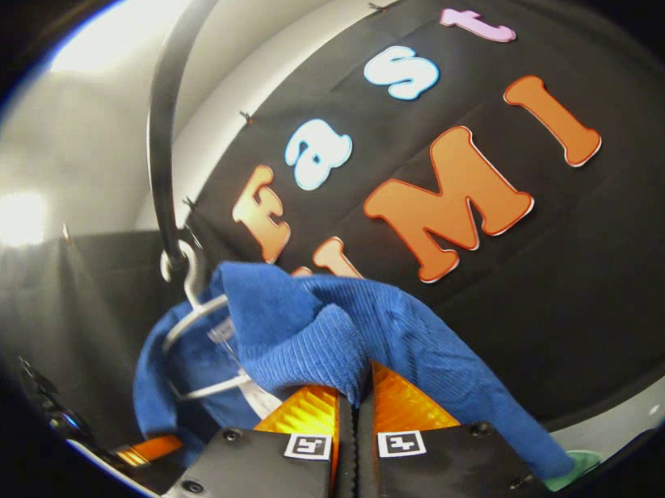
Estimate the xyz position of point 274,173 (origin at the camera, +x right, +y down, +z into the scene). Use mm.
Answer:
(-214, -307, 884)

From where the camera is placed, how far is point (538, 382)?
1.700 feet

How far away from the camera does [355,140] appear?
0.699 metres

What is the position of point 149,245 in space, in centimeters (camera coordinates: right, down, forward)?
(-83.8, -1.8, 96.5)

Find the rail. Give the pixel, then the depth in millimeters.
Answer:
[159,116], 106 millimeters

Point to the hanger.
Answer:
(192, 320)

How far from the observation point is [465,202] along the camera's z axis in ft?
1.865

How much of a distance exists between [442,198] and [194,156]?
4.378ft

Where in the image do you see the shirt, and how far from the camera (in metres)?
[398,326], 0.170 metres

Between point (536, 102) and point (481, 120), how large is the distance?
190 mm

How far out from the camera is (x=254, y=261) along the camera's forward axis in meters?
0.991

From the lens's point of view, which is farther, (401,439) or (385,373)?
(385,373)

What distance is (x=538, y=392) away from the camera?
52.0 cm

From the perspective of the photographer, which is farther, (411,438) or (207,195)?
(207,195)

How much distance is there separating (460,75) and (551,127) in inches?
11.65

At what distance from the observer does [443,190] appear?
592mm

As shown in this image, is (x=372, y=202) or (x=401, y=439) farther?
(x=372, y=202)

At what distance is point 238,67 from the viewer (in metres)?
1.130

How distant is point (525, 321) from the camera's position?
1.741ft

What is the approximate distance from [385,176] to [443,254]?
28.3 centimetres
